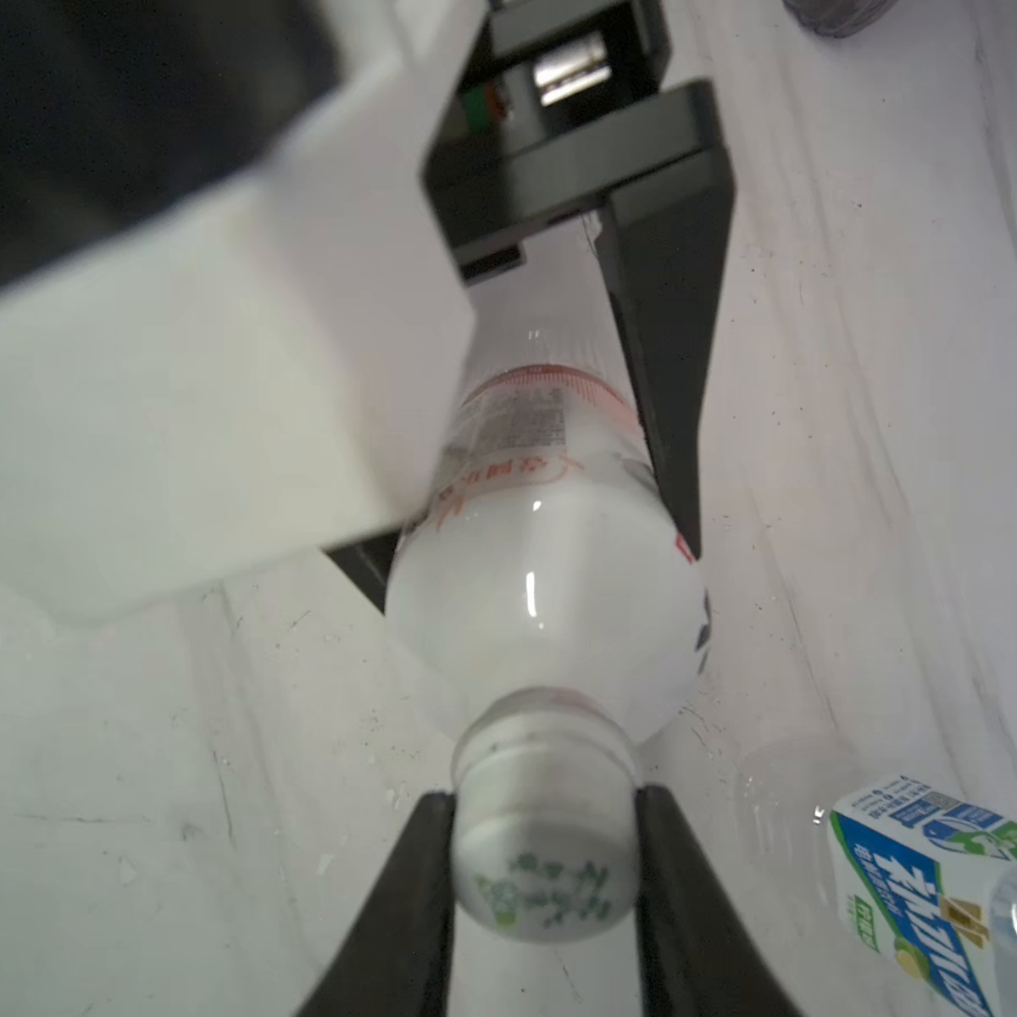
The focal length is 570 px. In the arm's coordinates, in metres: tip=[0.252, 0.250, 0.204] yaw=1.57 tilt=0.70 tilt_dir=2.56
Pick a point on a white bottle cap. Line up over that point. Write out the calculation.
White bottle cap: pixel (542, 873)
Going straight down, the gripper lands at: (543, 822)
Gap right in the image ≈ -0.007 m
Gap up in the image ≈ 0.001 m
Image right, in the arm's axes = (cos(yaw), sin(yaw)) = (cos(1.57), sin(1.57)) = (0.001, 1.000)
Image up, in the arm's axes = (-sin(yaw), cos(yaw)) = (-1.000, 0.001)
Move = gap right × image right + gap up × image up = -0.007 × (0.001, 1.000) + 0.001 × (-1.000, 0.001) = (-0.001, -0.007) m
New position = tip + move = (0.252, 0.250) + (-0.001, -0.007) = (0.251, 0.243) m
Length of the move = √((-0.001)² + (-0.007)²) = 0.007 m
Lined up before moving (within 0.02 m)? 0.007 < 0.02, so yes
